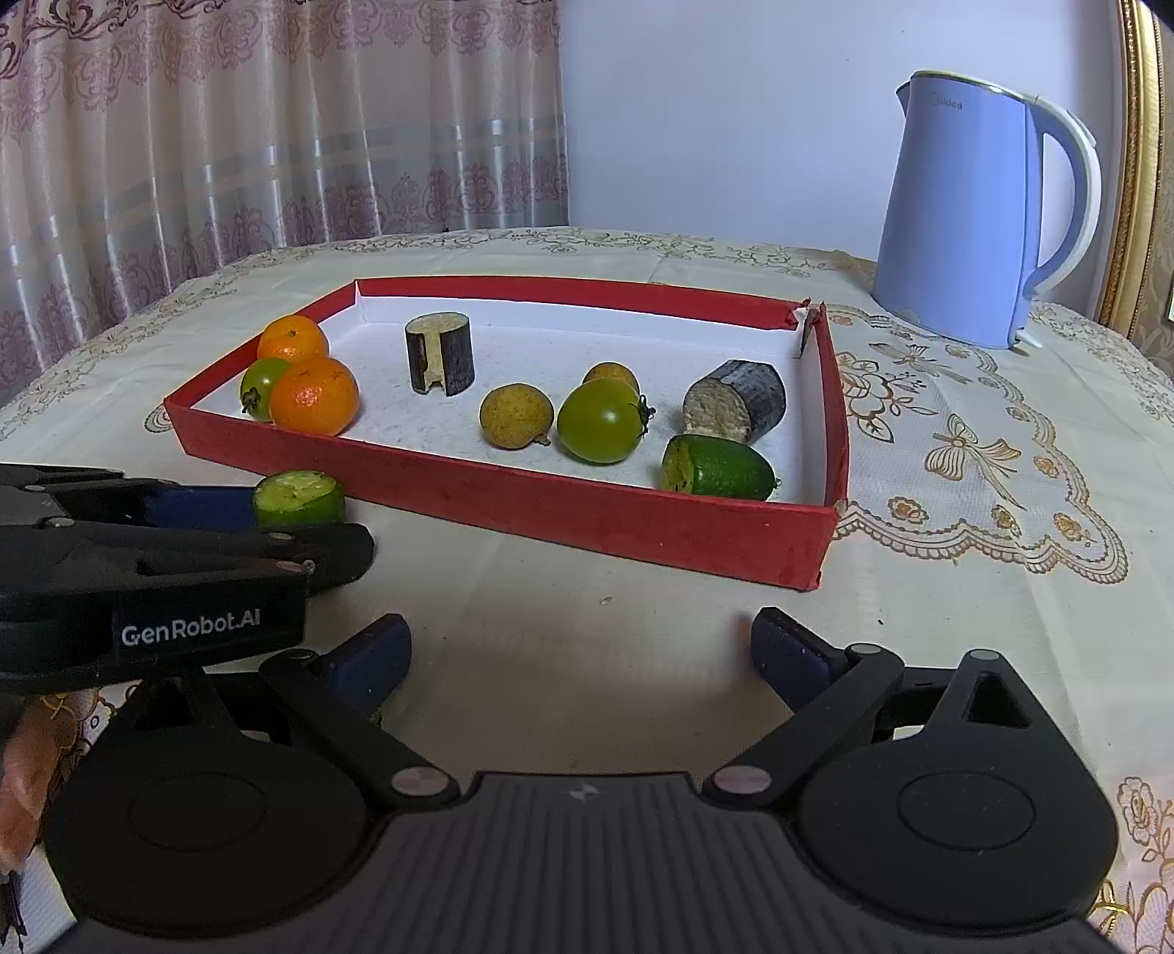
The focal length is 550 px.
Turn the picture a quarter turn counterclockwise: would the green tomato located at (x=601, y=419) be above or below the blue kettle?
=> below
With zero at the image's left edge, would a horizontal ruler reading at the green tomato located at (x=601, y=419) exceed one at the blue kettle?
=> no
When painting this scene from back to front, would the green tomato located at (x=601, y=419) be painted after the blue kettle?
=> yes
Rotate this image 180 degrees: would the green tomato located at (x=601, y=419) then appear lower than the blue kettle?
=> no
